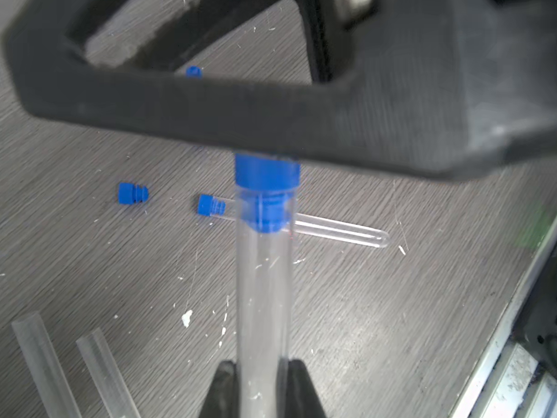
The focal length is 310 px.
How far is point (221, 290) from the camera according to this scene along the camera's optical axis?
0.760ft

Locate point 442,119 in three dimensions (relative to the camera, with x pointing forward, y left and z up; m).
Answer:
(0.042, -0.021, 0.011)

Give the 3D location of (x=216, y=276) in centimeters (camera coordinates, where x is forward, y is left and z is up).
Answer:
(23.3, 4.9, -4.8)

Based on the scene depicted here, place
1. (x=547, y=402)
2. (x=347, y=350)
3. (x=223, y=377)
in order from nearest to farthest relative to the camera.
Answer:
1. (x=223, y=377)
2. (x=347, y=350)
3. (x=547, y=402)

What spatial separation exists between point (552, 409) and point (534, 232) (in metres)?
0.140

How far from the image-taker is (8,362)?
0.187 metres

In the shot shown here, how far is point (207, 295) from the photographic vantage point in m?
0.229

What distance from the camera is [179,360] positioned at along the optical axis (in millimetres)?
213

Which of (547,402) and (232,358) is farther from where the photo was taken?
(547,402)

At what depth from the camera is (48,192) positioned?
0.221 m

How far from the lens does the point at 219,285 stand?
0.232 metres

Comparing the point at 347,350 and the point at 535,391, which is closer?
the point at 347,350

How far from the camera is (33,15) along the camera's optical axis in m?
0.054

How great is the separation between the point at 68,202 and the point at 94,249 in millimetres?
41

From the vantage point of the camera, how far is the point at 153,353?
0.689 feet

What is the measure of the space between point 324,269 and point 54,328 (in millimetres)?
201

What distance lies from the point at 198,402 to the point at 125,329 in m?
0.070

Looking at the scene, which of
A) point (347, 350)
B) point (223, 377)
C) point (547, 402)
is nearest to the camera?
point (223, 377)

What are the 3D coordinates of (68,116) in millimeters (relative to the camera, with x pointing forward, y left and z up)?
(56, 41, 17)

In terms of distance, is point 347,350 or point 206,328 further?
point 347,350

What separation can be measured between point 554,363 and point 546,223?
0.121 metres

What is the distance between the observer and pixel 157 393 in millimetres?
204
